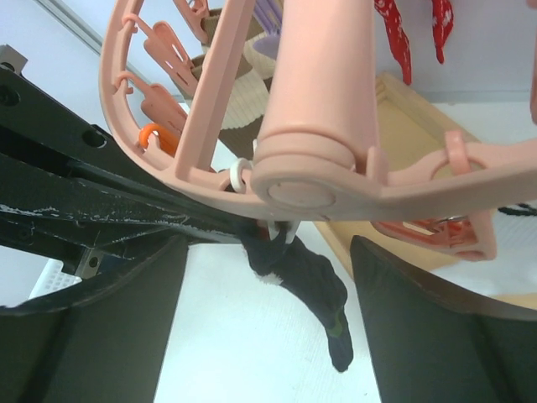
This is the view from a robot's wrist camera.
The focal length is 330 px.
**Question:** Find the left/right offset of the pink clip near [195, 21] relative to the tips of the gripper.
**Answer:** Close to 5.5 centimeters left.

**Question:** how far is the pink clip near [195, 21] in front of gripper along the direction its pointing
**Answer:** Looks like 18.3 centimeters.

